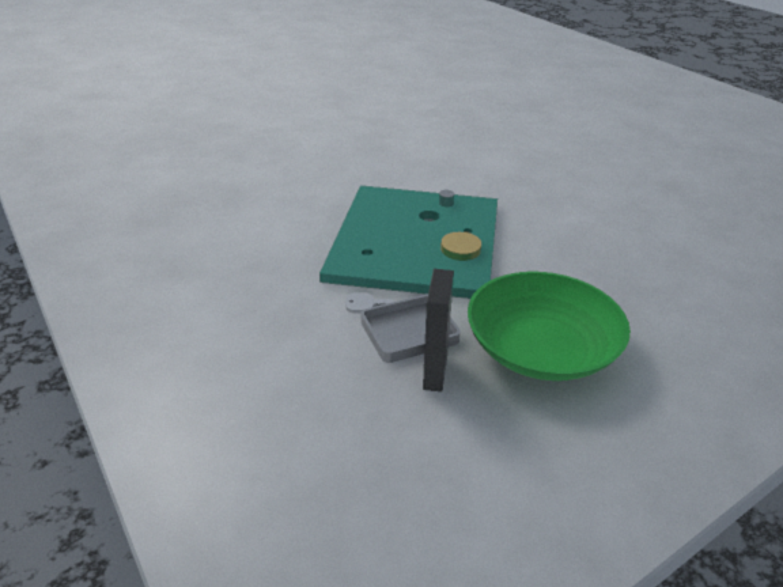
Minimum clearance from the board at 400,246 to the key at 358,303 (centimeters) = 1.3
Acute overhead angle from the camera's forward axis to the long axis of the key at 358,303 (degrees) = 90
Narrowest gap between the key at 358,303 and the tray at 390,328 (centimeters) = 0.7
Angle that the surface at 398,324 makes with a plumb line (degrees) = 90
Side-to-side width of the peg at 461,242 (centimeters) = 3.8
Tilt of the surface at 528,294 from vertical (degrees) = 41
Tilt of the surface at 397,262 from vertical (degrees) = 90
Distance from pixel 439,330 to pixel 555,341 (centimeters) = 12.5
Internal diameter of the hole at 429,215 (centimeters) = 2.2
